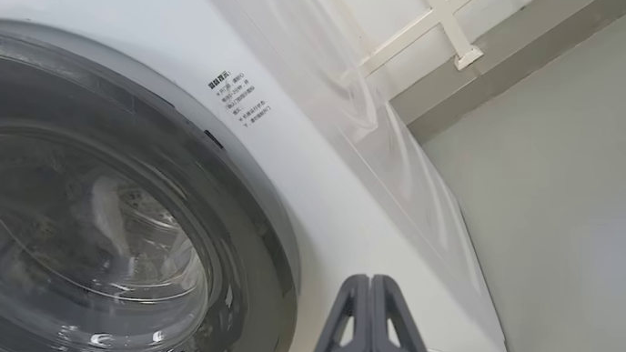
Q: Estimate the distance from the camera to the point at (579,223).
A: I'd estimate 23.9 in.
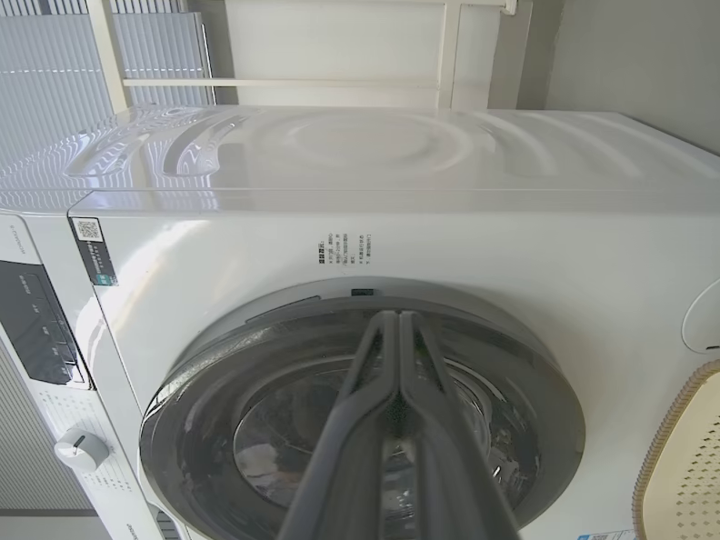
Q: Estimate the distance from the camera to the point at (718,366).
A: I'd estimate 14.5 in.
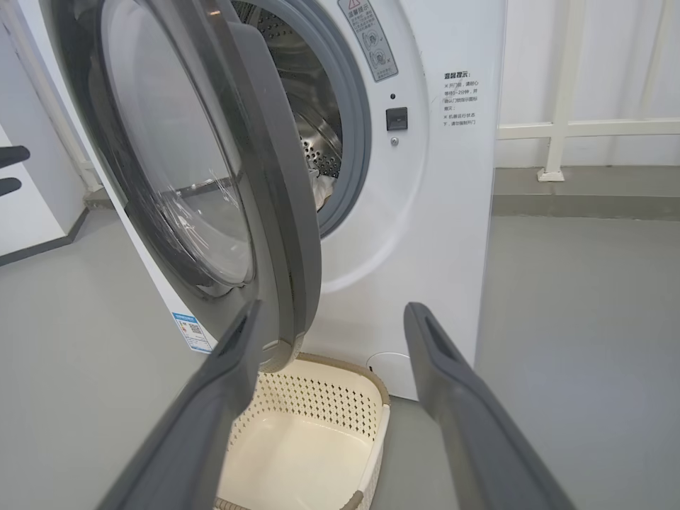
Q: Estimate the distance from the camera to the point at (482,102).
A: I'd estimate 12.1 in.
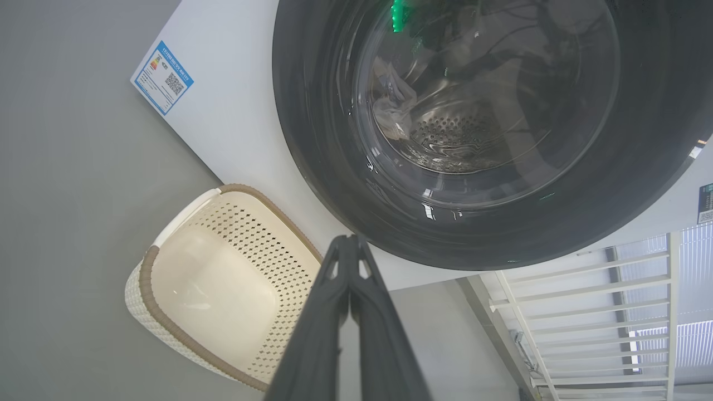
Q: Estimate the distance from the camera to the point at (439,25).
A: I'd estimate 11.8 in.
